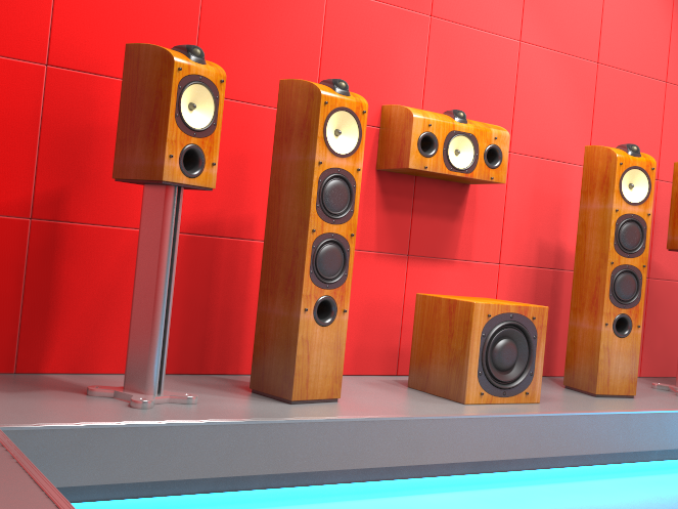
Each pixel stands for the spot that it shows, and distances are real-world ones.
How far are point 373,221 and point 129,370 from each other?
1.28 meters

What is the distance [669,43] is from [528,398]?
2.23 meters

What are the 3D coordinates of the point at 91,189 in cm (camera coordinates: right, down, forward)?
(-83, -22, 307)

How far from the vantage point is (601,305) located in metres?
3.65

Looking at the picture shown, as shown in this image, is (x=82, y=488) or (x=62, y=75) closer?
(x=82, y=488)

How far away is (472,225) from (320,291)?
1.22m

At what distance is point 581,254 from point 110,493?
218 centimetres

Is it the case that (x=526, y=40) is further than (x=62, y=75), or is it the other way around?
(x=526, y=40)

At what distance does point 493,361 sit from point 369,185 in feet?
2.89

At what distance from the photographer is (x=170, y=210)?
2681 millimetres

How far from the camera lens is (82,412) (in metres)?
2.47

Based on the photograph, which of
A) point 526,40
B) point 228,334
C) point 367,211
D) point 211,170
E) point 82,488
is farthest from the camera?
point 526,40

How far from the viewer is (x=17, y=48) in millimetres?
2927

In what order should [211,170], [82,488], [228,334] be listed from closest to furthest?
[82,488]
[211,170]
[228,334]

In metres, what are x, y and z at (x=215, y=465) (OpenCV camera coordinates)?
(-0.33, 0.57, 2.49)

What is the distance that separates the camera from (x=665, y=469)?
141 inches

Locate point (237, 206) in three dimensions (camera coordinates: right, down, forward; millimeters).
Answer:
(-370, -177, 3344)

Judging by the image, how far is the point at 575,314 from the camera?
3.81 metres

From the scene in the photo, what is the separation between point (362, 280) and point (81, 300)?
1.11 metres

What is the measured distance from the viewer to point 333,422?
2678 mm

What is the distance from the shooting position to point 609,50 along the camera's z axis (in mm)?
4298

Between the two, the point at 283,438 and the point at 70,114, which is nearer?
the point at 283,438

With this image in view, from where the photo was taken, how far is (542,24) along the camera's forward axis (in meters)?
4.06
